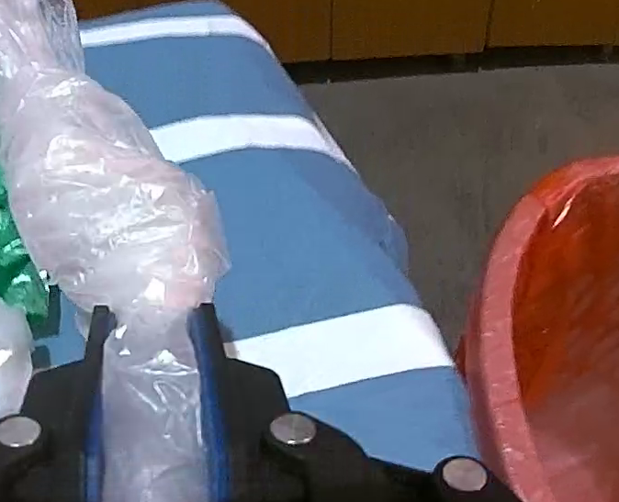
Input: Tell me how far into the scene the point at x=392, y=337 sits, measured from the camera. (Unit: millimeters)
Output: 213mm.
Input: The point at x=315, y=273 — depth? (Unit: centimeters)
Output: 23.0cm.
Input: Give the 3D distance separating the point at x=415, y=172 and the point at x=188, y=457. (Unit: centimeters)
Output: 97.6cm.
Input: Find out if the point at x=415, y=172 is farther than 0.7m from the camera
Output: Yes.
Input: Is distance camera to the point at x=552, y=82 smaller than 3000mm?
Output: Yes.
